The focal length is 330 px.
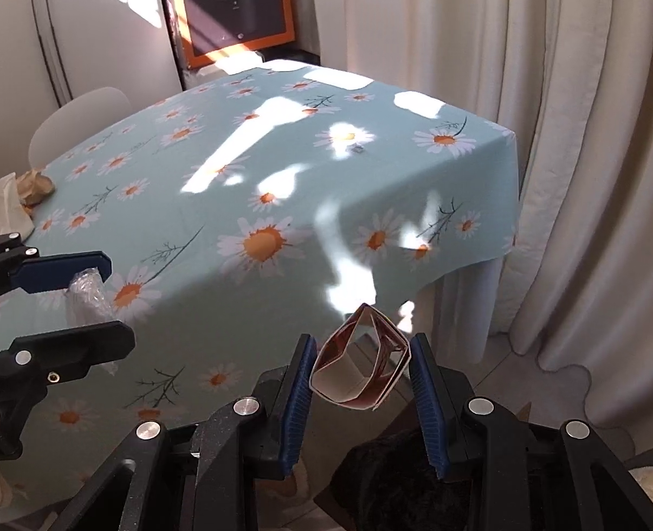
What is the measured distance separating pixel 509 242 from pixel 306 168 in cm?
28.1

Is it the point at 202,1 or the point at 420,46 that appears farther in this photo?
the point at 202,1

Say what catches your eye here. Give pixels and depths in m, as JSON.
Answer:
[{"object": "cream curtains", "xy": [608, 144], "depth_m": 0.388}, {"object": "bag", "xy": [419, 497], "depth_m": 0.408}, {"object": "orange cardboard appliance box", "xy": [234, 3], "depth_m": 0.877}, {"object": "squashed pink drink carton", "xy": [362, 369], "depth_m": 0.102}]

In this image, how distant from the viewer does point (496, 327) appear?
896mm

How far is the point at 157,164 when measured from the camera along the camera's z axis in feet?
1.131

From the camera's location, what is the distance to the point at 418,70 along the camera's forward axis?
2.287 ft

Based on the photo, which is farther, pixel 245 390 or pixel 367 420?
pixel 367 420

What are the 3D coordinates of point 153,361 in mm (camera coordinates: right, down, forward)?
(-127, 69, 213)

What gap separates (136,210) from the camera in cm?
28.0

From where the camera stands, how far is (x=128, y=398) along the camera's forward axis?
0.711ft

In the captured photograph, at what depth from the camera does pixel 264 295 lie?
0.240 metres

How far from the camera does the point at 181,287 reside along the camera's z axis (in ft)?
0.664

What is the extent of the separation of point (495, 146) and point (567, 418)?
0.831 meters

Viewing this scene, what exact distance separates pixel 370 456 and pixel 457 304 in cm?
28.4

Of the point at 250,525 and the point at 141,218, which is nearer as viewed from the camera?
the point at 250,525

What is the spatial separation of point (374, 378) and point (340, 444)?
0.788m

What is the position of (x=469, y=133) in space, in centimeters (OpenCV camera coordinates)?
(14.6, -13.7, 30.4)

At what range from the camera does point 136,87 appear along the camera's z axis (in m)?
1.071
